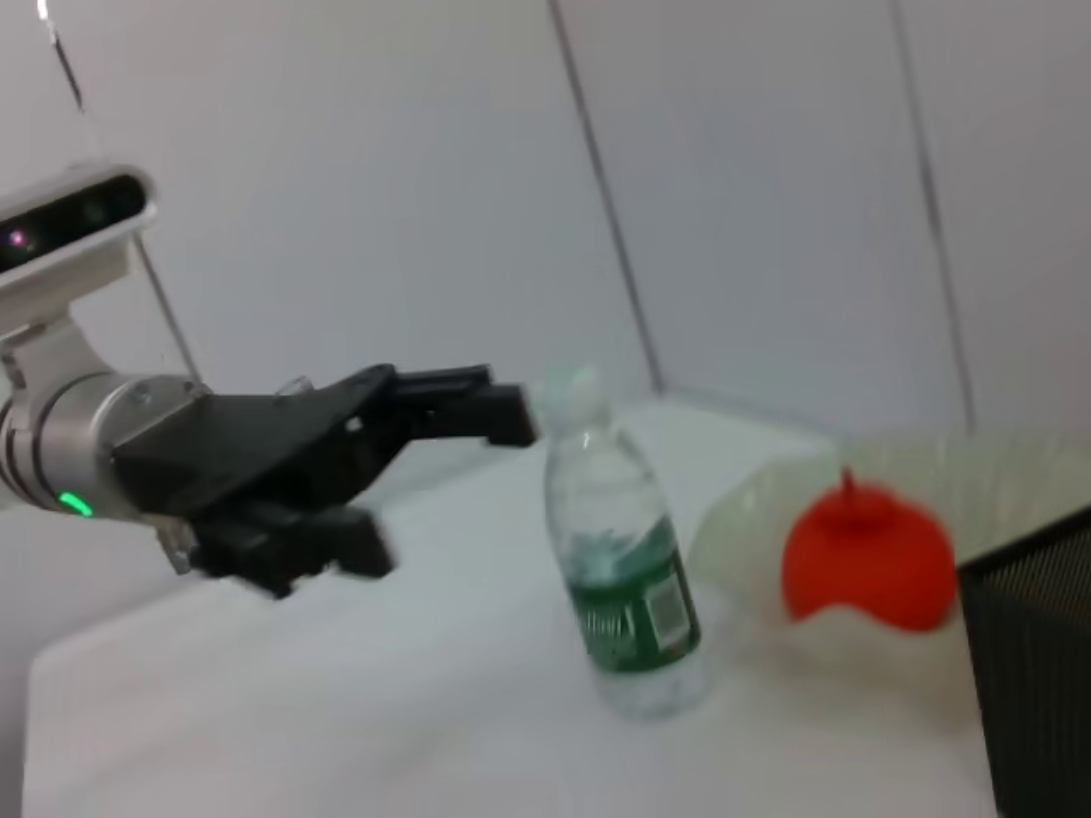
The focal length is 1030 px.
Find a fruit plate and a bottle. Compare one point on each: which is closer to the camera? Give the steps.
Fruit plate: at (994, 489), depth ≈ 57.0 cm
Bottle: at (616, 544), depth ≈ 47.9 cm
Depths: 47.9 < 57.0
Closer to the camera: bottle
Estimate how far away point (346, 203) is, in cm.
87.1
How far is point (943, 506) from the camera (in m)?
0.58
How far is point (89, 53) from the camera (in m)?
0.78
